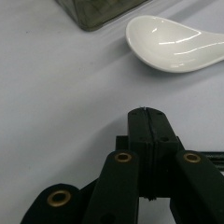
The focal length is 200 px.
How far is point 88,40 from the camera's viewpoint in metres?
0.146

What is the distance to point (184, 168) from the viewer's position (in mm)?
63

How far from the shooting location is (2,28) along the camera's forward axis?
0.513 ft

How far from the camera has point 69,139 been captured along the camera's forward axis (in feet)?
0.381

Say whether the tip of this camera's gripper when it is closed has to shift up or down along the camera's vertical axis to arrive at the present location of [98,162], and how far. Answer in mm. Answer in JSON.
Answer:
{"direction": "down", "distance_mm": 21}

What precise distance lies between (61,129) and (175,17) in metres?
0.118

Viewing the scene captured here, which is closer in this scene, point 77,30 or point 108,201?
point 108,201

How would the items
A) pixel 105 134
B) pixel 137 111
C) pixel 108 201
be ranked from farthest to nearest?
pixel 105 134, pixel 137 111, pixel 108 201

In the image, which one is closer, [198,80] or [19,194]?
[19,194]

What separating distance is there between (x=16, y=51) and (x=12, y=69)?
1.5 cm

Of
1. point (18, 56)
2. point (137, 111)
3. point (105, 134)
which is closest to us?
point (137, 111)

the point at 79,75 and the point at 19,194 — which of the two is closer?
the point at 19,194

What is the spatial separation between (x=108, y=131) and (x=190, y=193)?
6.6 centimetres

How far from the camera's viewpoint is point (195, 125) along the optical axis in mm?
115

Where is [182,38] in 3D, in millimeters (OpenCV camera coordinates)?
(47, -49, 130)

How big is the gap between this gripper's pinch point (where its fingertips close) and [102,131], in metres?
0.025

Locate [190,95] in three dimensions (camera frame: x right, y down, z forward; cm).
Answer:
(5.0, -1.0, 12.3)

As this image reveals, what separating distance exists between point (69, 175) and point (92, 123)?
0.031m

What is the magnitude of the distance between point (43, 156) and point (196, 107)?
93mm

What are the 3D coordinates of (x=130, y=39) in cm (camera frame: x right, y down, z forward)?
(1.1, -4.2, 11.5)

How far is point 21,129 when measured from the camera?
12.1 centimetres

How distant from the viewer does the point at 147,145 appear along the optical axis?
74mm

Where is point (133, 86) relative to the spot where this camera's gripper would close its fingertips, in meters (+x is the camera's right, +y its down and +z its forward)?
(-0.005, -0.023, 0.017)

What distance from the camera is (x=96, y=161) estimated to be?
11.0 centimetres

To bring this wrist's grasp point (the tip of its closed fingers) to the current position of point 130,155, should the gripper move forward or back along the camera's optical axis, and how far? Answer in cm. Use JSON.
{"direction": "back", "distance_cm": 4.1}

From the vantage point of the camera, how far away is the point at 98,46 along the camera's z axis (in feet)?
0.472

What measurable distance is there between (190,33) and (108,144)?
91mm
